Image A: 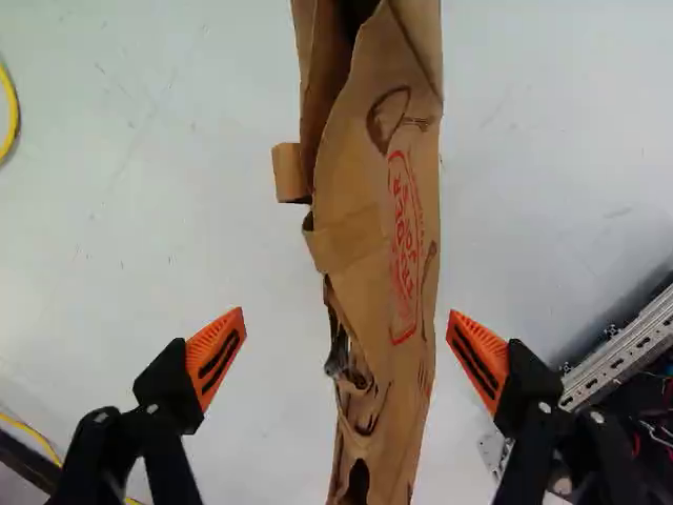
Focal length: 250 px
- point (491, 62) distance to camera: 0.327 metres.
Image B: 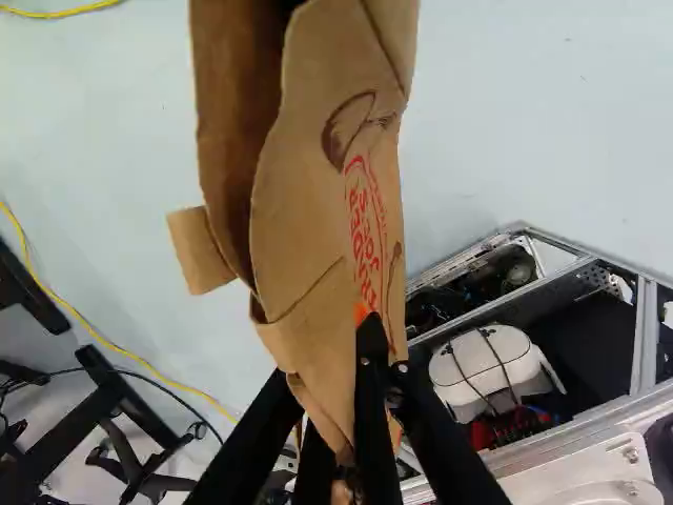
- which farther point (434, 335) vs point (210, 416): Point (210, 416).
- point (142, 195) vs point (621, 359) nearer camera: Point (621, 359).
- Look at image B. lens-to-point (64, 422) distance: 0.820 metres.
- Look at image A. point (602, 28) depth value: 0.305 metres.
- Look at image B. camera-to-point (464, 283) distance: 0.685 metres.
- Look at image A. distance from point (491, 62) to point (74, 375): 1.026 metres.
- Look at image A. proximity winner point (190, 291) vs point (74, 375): Point (190, 291).
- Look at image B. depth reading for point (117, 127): 0.688 metres.
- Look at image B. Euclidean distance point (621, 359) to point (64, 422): 1.500 metres.
